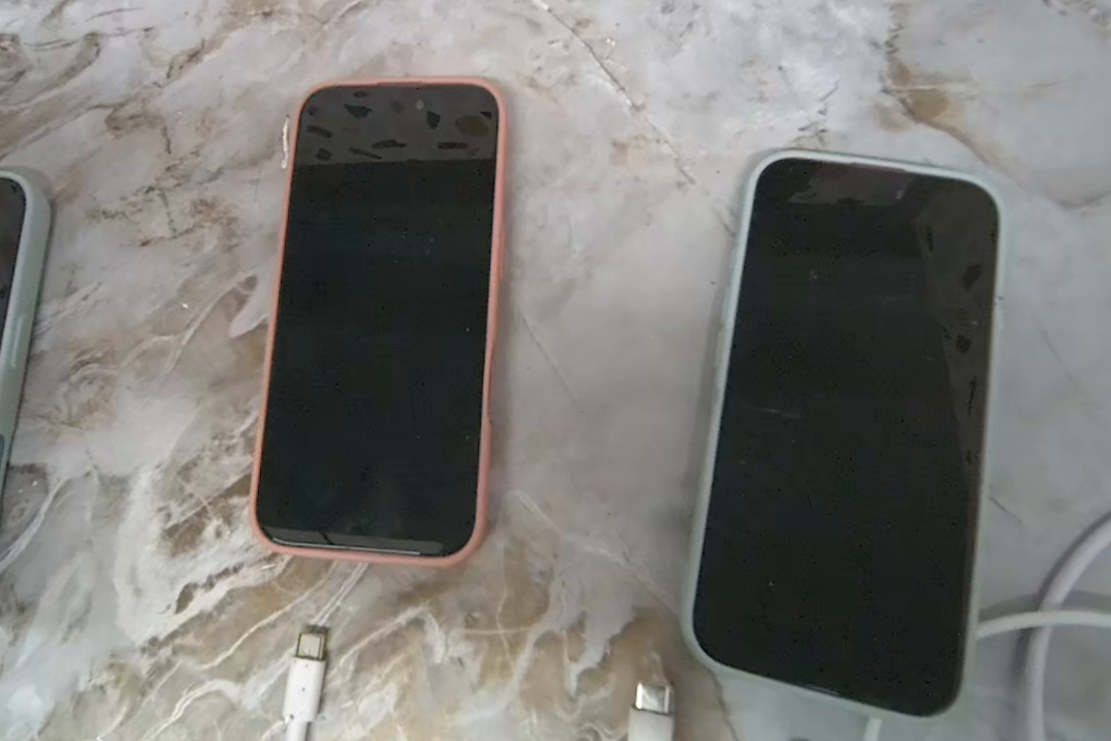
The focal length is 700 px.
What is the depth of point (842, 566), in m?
0.19
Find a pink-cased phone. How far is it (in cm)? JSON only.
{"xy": [379, 319], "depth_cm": 22.4}
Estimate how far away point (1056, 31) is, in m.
0.23
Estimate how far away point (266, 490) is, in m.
0.22
